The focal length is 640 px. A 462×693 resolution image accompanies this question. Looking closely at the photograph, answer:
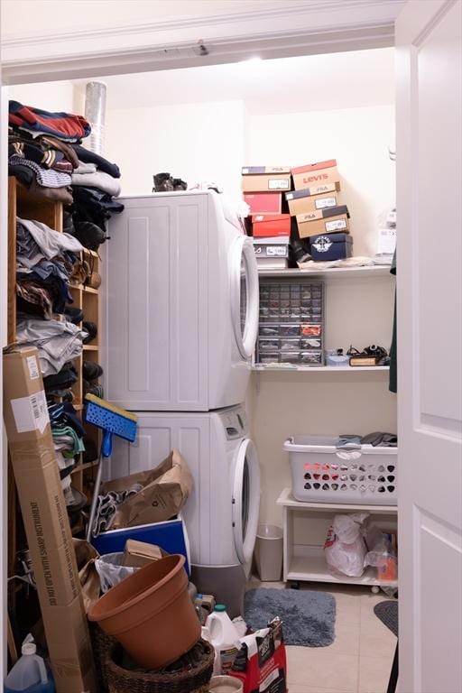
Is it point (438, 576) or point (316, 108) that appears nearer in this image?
point (438, 576)

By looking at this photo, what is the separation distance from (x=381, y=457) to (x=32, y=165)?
2269 mm

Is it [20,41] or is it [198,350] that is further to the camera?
[198,350]

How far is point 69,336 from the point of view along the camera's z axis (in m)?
2.43

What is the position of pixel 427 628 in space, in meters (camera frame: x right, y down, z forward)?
(0.46, 0.65, 1.48)

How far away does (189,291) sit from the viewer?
292cm

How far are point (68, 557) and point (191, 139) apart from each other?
2658 millimetres

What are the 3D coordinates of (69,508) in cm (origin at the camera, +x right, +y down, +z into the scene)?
(-64, 64, 254)

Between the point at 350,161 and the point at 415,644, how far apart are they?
3023 mm

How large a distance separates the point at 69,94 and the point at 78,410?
6.21 ft

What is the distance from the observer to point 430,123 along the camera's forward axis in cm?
147

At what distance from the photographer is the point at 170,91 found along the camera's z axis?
12.0 feet

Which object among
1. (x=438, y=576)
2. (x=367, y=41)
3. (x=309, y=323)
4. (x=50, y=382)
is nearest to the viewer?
(x=438, y=576)

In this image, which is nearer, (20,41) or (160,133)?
(20,41)

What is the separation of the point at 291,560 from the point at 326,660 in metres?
1.03

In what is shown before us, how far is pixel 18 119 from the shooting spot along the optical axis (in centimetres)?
224

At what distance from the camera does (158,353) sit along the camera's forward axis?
296 centimetres

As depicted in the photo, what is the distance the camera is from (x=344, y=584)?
11.7 ft

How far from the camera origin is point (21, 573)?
2309 millimetres

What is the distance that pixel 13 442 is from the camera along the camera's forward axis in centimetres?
202

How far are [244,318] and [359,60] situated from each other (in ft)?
4.72

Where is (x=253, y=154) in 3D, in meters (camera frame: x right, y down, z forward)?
(0.14, -1.22, 4.06)

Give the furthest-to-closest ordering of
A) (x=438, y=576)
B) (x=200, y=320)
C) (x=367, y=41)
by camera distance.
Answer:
1. (x=200, y=320)
2. (x=367, y=41)
3. (x=438, y=576)
